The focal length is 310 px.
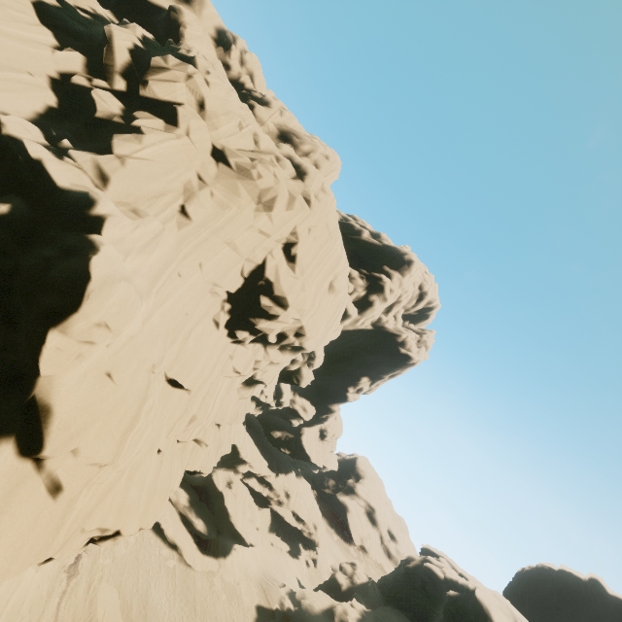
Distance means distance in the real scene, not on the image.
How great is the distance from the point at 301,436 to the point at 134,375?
49984 mm

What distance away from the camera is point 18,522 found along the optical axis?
5629 millimetres

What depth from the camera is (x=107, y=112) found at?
41.5ft

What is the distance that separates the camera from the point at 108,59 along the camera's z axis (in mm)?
14562

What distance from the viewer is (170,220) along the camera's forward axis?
11.7 metres

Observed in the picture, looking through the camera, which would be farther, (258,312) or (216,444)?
(216,444)

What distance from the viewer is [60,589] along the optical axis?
22531mm

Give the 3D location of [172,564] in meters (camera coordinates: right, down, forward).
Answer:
(-13.48, 24.65, 30.28)

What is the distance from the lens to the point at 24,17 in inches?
504

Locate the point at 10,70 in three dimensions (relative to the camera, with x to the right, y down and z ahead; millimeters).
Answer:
(-10322, -8254, 10672)

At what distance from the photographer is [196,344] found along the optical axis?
1515cm

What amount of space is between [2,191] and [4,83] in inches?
215

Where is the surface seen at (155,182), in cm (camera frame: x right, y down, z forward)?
(-555, -458, 1106)

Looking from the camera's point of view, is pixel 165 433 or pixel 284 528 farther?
pixel 284 528

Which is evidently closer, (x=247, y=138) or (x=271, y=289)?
(x=271, y=289)

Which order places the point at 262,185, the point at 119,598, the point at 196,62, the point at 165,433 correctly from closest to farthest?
1. the point at 165,433
2. the point at 262,185
3. the point at 196,62
4. the point at 119,598

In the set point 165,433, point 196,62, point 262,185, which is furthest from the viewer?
point 196,62

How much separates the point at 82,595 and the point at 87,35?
36.4 m

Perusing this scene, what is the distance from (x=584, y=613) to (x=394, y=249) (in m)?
56.5

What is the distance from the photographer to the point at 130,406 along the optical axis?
833 cm

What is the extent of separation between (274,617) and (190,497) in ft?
51.3

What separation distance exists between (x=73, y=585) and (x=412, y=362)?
146ft

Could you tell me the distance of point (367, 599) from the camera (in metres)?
38.3
